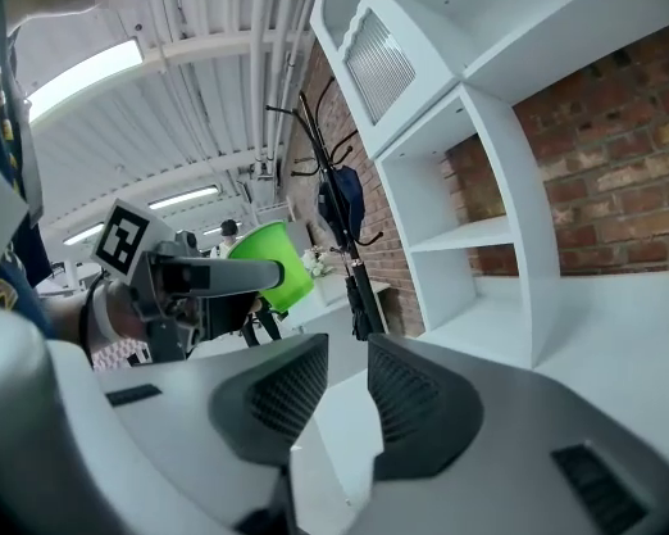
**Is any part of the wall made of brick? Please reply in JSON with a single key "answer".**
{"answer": "yes"}

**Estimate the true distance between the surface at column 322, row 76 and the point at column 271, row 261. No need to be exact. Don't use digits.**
one hundred fifty-seven centimetres

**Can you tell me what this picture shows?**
It is a tilted view from a gripper in a room with exposed brick, a white shelving unit, a dark coat stand, a bright green object and another gripper-like device with a square black-and-white marker.

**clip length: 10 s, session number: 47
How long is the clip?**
The clip is 10 s long.

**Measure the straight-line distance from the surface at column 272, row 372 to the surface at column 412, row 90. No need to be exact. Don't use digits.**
forty-three centimetres

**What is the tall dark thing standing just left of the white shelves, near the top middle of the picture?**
It is a coat stand with hooks and some dark items hanging on it.

